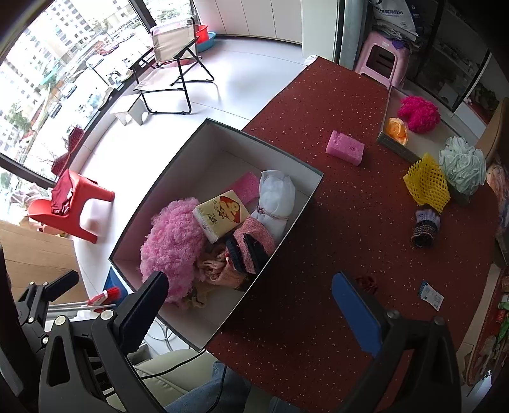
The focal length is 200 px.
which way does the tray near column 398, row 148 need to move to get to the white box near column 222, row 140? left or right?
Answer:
left
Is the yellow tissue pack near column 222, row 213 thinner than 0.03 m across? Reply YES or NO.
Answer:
NO
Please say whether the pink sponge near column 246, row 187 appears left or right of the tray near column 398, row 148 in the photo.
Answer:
left
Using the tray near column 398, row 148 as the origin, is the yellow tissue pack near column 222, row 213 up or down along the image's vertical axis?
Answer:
down
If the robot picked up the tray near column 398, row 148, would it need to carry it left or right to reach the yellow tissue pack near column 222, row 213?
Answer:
left
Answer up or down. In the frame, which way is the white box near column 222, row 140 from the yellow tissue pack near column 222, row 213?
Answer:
up
